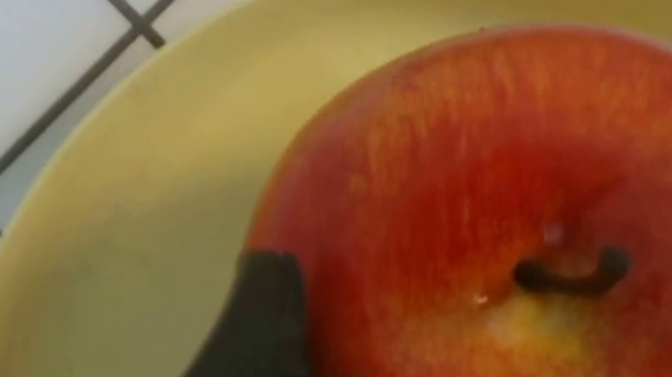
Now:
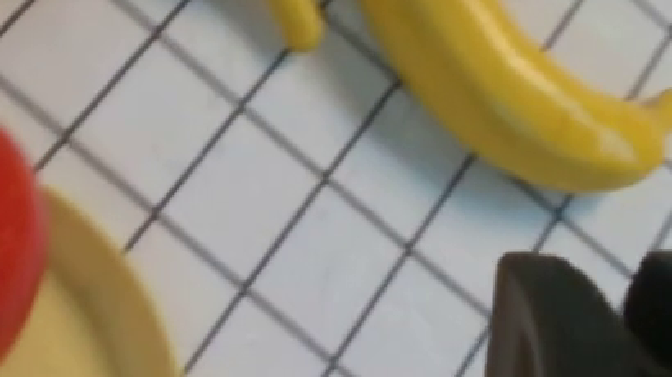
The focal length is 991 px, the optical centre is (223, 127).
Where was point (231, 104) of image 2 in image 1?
out of view
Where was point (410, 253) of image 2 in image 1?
out of view
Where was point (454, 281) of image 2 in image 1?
out of view
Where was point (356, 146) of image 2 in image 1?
out of view
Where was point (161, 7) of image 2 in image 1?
out of view
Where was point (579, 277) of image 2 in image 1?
on the gripper
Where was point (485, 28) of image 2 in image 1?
out of view
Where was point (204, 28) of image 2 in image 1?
out of view
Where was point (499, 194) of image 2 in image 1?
out of view
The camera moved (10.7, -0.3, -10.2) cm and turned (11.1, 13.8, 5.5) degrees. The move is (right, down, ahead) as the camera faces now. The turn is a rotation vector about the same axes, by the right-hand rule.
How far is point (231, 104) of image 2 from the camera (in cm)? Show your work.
Match in image 1: out of view, so can't triangulate
Depth by eye: about 35.1 cm
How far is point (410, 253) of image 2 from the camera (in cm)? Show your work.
Match in image 1: out of view, so can't triangulate
Depth by eye: about 35.3 cm
